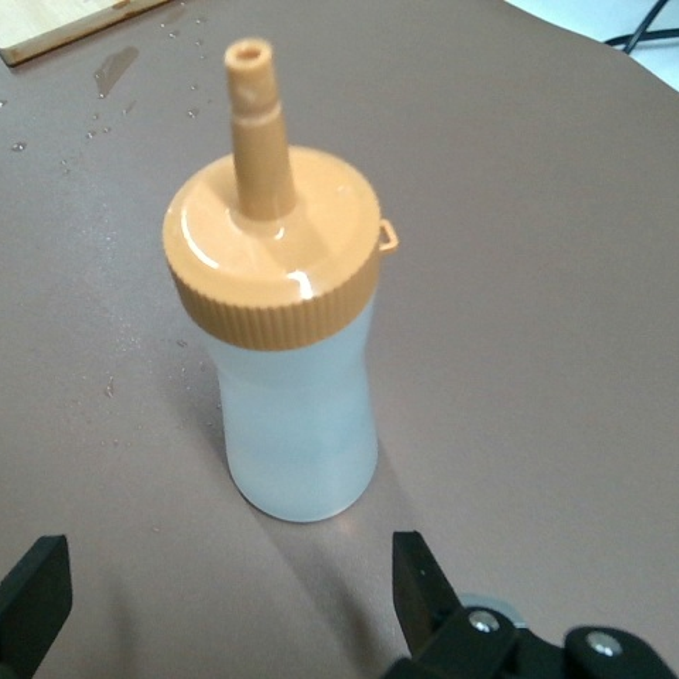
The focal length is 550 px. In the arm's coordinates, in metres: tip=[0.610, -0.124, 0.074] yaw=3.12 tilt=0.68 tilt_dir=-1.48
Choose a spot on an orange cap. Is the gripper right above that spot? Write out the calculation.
Orange cap: pixel (276, 234)
Where the gripper would land: (262, 581)
Gap right in the picture ~ 0.021 m
Gap up in the picture ~ 0.049 m
Picture right, in the arm's axes = (cos(yaw), sin(yaw)) = (cos(3.12), sin(3.12)) = (-1.000, 0.022)
Picture up, in the arm's axes = (-sin(yaw), cos(yaw)) = (-0.022, -1.000)
Move = gap right * picture right + gap up * picture up = 0.021 * (-1.000, 0.022) + 0.049 * (-0.022, -1.000) = (-0.022, -0.049) m
New position = tip + move = (0.610, -0.124) + (-0.022, -0.049) = (0.588, -0.173) m
Length of the move = sqrt((-0.022)**2 + (-0.049)**2) = 0.054 m
Lined up (within 0.02 m)? 0.054 >= 0.02, so no
